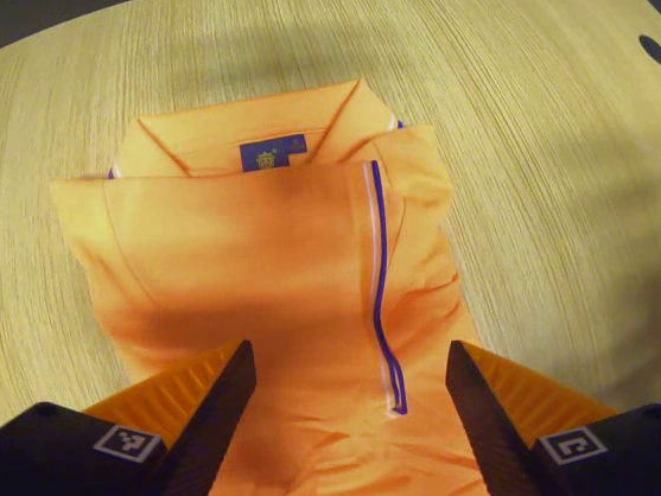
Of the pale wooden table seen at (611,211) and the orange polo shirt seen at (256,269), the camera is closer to the orange polo shirt.
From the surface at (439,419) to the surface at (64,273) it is 250 mm.
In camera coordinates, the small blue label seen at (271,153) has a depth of 223 mm.
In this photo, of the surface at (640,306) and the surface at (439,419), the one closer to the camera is the surface at (439,419).
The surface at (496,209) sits 231 mm from the camera.
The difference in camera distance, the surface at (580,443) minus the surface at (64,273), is -140 mm.
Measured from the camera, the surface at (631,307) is 221 mm away.
